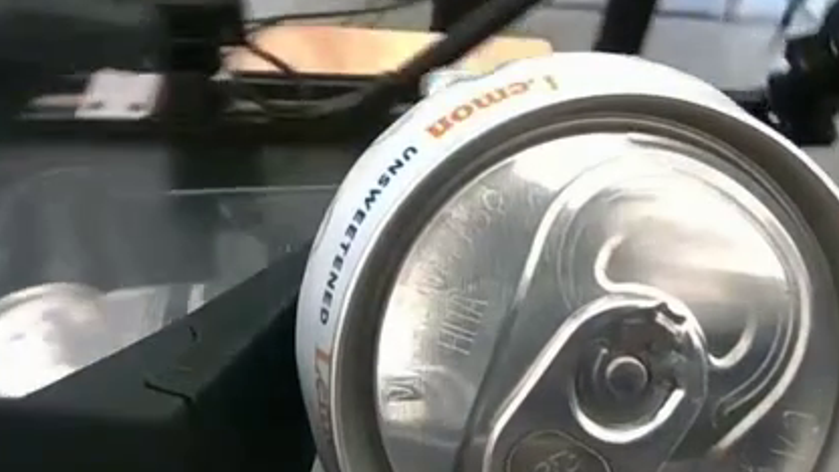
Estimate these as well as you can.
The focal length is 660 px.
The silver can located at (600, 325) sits 47 millimetres from the gripper's fingertips.
